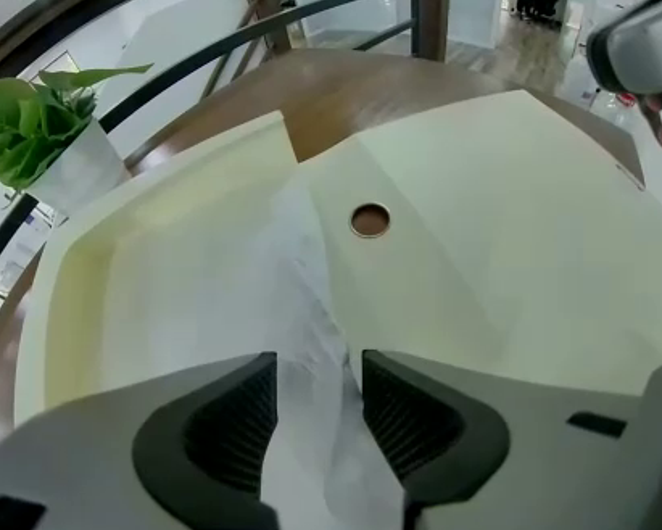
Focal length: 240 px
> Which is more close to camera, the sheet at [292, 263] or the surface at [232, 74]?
the sheet at [292, 263]
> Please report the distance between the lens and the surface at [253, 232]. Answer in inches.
approx. 6.7 in
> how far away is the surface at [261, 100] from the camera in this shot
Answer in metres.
approx. 0.275 m
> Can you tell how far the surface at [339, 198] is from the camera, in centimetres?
approx. 17.1 cm
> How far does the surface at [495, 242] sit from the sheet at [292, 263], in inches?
approx. 5.1 in
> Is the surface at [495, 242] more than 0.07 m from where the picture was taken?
yes
